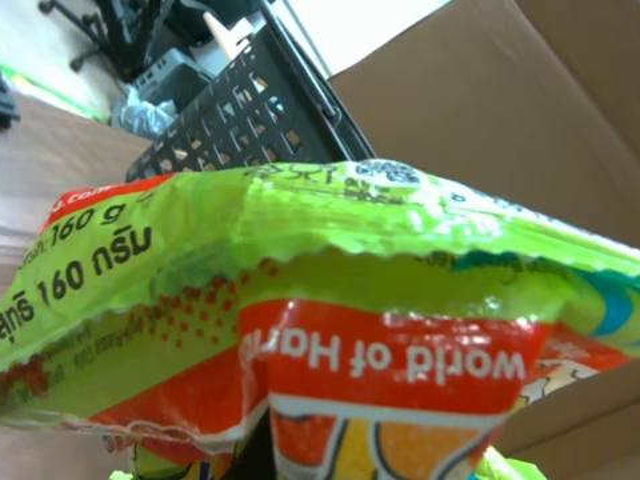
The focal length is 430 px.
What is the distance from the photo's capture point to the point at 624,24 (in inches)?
26.44

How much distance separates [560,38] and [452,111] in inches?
8.12

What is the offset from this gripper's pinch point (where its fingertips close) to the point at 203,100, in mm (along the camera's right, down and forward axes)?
(-122, -179, 353)

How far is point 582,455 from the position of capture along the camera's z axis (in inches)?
22.80

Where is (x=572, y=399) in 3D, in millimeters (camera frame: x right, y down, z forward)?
(350, 221, 588)

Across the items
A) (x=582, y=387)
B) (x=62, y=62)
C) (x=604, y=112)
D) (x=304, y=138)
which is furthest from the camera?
(x=62, y=62)

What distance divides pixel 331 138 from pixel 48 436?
311 mm

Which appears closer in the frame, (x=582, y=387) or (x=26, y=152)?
(x=26, y=152)

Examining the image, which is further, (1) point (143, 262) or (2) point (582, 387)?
(2) point (582, 387)

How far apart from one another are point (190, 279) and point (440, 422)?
1.57 inches

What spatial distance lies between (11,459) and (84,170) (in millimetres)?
314

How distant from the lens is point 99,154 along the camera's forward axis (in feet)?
1.751

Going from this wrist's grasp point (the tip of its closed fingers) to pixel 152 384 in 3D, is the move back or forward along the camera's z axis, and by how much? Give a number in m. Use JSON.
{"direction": "back", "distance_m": 0.024}

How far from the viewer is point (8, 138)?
16.59 inches

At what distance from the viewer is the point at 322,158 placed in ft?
1.232

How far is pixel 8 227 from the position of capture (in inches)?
14.57

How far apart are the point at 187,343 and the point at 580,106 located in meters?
0.785

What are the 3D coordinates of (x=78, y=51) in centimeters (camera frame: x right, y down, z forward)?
(-119.8, -93.5, 214.2)

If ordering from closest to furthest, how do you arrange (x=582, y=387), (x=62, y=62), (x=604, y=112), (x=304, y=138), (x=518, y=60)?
(x=304, y=138) → (x=582, y=387) → (x=604, y=112) → (x=518, y=60) → (x=62, y=62)

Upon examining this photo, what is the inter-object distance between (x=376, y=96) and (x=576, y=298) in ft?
2.522

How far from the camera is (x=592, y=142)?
2.187 ft

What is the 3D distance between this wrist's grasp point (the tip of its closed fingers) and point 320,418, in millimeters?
40

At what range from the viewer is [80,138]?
0.520 metres

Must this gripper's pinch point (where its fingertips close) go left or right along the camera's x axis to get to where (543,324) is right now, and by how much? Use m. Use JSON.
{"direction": "right", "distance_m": 0.029}

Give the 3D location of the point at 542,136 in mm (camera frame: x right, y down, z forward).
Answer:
(360, -168, 690)

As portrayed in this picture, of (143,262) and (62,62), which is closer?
(143,262)

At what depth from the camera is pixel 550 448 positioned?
593mm
